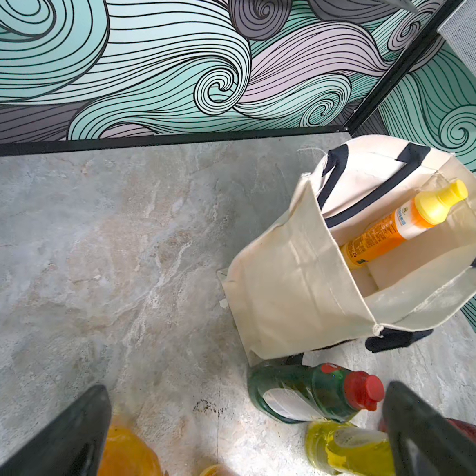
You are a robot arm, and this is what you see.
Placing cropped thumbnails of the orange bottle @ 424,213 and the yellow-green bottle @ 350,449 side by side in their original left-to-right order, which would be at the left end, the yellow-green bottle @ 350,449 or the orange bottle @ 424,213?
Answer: The yellow-green bottle.
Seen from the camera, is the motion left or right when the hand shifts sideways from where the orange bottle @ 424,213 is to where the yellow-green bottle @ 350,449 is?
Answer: Left.
